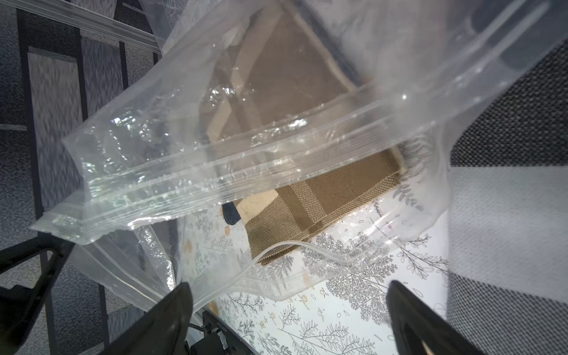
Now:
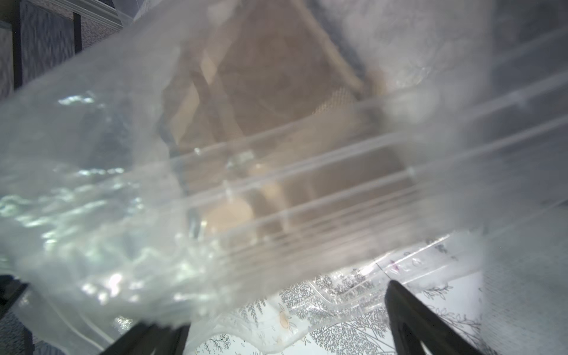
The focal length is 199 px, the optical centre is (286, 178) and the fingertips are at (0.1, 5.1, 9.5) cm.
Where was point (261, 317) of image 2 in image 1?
[288, 280]
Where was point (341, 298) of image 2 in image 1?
[350, 255]
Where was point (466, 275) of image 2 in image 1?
[437, 220]
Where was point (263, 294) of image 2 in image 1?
[289, 262]
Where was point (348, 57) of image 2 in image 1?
[347, 71]
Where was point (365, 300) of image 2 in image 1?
[368, 255]
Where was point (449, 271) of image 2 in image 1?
[427, 223]
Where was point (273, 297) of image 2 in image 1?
[297, 263]
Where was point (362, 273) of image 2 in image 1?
[365, 234]
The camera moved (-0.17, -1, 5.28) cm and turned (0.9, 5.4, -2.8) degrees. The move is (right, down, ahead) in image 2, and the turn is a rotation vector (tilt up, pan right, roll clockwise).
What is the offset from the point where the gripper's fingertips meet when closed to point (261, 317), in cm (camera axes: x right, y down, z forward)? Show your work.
Match in image 1: (288, 280)
Lens distortion: small
Corrected for the turn = (288, 280) rotated by (-0.9, -5.4, 2.8) degrees = (264, 284)
Shift in y = 284 - 317 = -33 px
Pixels from centre = 284 - 178 = 106 px
Depth = (focal length * move down - pixels from centre * move ahead) / shift = (199 * (-1) - 106 * 5.28) / (-33) = (-199 - 559.68) / (-33) = -758.68 / (-33) = 23.0 cm
Right of the camera: about -2.8 cm
Down from the camera: about 14.9 cm
From the fingertips = (right, down, depth) - fingertips = (-2.8, 14.9, 23.0) - (0.1, 5.1, 9.5) = (-2.9, 9.8, 13.5) cm
Is that point where the fingertips would close? no
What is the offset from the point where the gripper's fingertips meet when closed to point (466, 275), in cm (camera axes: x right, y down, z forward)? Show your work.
Match in image 1: (437, 220)
Lens distortion: small
Corrected for the turn = (437, 220) rotated by (-0.9, -5.4, 2.8) degrees = (408, 227)
Shift in x = 408 - 466 = -58 px
Pixels from centre = 408 - 286 = 122 px
Depth = (focal length * move right - pixels from centre * move ahead) / shift = (199 * (-0.17) - 122 * 5.28) / (-58) = (-33.83 - 644.16) / (-58) = -677.99 / (-58) = 11.7 cm
Right of the camera: about 10.6 cm
Down from the camera: about 5.3 cm
From the fingertips = (right, down, depth) - fingertips = (10.6, 5.3, 11.7) - (0.1, 5.1, 9.5) = (10.5, 0.2, 2.2) cm
Is that point where the fingertips would close? no
